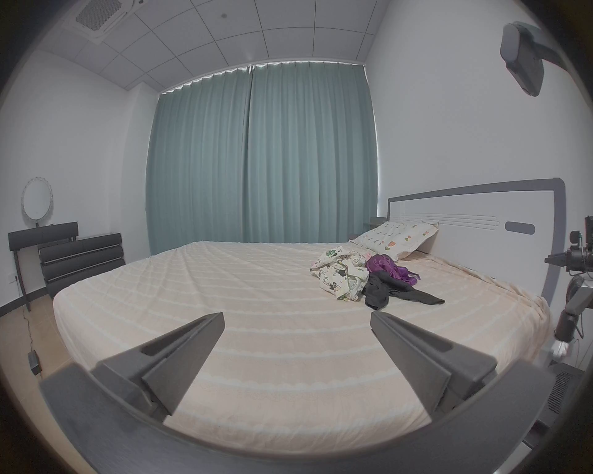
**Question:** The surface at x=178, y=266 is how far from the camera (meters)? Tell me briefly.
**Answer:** Relative to the camera, the surface at x=178, y=266 sits at a depth of 0.776 meters.

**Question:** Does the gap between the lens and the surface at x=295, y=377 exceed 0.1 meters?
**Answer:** yes

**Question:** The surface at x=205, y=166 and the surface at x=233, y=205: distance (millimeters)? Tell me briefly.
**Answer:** The distance separating the surface at x=205, y=166 and the surface at x=233, y=205 is roughly 670 millimeters.

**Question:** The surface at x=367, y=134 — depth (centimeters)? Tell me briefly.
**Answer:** The distance from the camera to the surface at x=367, y=134 is 167.4 centimeters.

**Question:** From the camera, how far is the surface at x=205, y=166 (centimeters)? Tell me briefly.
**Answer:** In this image, the depth of the surface at x=205, y=166 is roughly 181.1 centimeters.

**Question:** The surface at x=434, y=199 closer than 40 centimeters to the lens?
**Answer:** no

